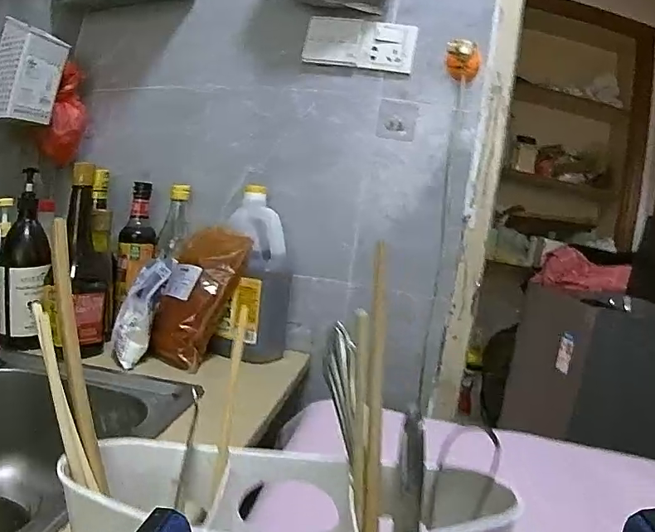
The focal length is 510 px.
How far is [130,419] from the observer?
1.827 feet

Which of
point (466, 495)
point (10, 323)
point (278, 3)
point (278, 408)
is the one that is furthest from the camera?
point (278, 3)

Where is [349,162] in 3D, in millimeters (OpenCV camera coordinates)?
(31, -159, 774)

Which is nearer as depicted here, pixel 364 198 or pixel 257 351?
pixel 257 351

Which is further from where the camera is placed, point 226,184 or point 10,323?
point 226,184

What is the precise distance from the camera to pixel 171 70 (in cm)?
80.6

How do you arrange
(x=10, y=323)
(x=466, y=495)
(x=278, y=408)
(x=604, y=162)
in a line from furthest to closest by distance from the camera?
1. (x=604, y=162)
2. (x=10, y=323)
3. (x=278, y=408)
4. (x=466, y=495)

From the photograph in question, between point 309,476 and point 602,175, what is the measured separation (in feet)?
6.889

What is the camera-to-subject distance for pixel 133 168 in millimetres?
825

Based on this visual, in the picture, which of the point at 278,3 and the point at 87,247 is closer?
the point at 87,247

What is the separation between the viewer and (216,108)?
2.617 ft

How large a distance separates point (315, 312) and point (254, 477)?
58.3 centimetres

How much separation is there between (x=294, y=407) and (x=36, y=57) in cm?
70.8

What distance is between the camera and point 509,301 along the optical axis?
1980 mm

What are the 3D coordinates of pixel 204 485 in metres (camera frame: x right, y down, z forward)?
(-0.058, 0.095, 0.208)

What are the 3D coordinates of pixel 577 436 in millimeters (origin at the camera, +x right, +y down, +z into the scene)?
(610, 403, 1086)

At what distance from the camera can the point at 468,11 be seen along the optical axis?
73.2 cm

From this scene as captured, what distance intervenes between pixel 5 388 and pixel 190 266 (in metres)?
0.312

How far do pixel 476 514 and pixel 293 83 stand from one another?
715 mm

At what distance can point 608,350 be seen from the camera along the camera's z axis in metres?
1.065

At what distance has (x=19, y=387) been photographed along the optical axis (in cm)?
58.0

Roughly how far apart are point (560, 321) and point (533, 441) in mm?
809

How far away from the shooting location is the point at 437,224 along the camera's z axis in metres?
0.766
